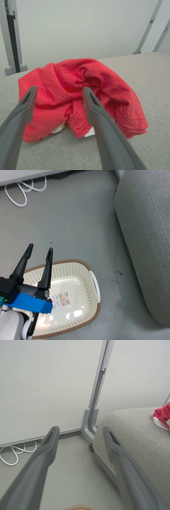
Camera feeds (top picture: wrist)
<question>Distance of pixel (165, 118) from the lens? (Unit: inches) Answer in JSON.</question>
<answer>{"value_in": 11.2}</answer>
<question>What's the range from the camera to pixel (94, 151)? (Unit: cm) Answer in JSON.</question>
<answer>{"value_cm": 19.2}</answer>
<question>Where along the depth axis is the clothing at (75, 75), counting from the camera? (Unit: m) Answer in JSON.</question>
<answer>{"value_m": 0.178}</answer>
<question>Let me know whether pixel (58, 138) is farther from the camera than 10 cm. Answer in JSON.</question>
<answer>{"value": true}</answer>
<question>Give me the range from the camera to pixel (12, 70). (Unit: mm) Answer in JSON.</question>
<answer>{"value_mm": 567}</answer>
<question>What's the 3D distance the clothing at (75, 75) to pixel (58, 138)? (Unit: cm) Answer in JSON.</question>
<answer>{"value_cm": 11.3}</answer>
